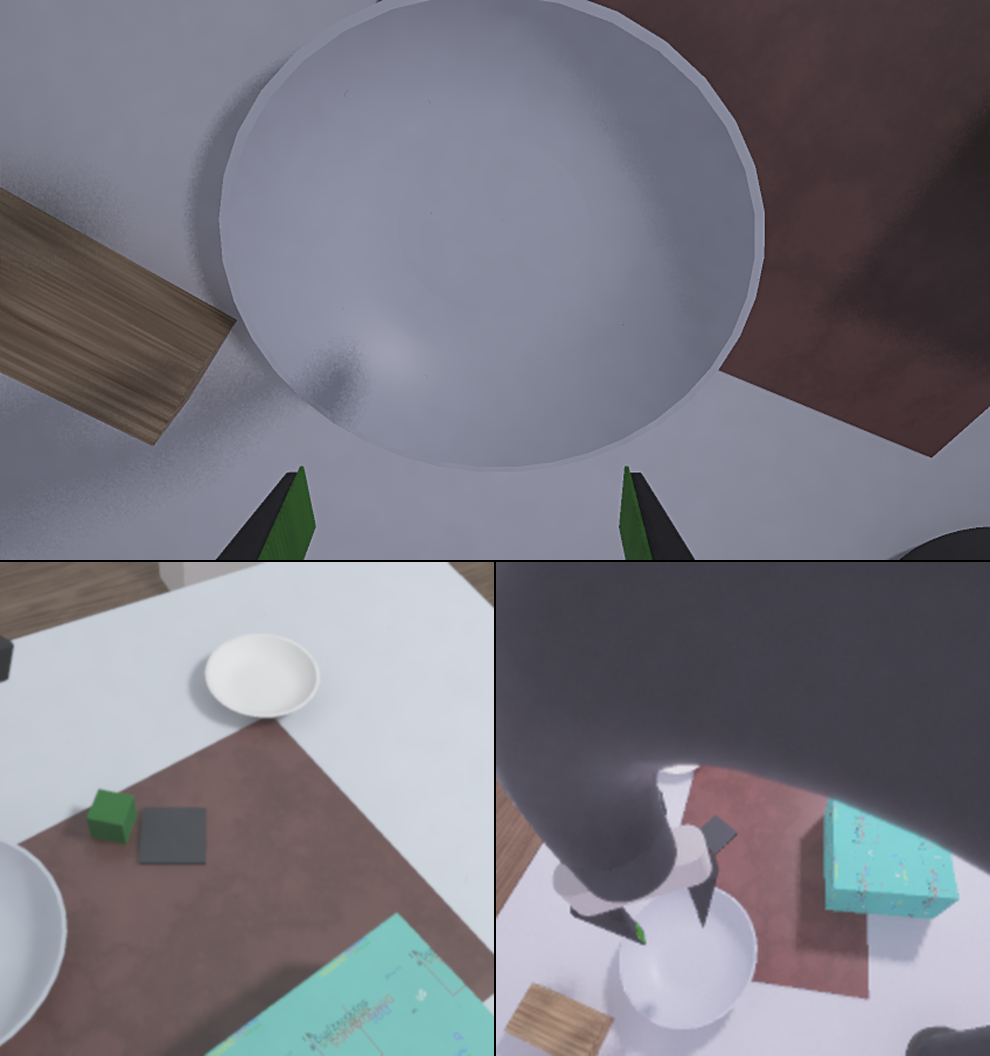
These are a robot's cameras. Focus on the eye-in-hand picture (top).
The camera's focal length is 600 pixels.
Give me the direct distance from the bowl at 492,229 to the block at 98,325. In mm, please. 159 mm.
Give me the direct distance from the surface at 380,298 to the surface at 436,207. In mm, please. 47 mm.
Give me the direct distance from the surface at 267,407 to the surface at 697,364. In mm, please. 204 mm.
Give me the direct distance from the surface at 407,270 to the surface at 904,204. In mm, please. 196 mm.
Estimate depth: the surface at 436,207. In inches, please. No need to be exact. 9 in.
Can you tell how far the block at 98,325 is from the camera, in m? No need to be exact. 0.23 m.
